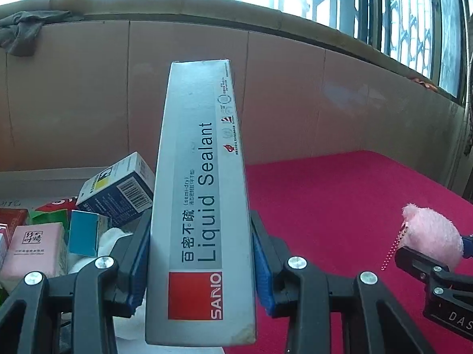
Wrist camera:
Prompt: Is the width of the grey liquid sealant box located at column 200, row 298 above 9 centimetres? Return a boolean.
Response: False

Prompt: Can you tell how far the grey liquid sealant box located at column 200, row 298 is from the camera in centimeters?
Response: 8.0 centimetres.

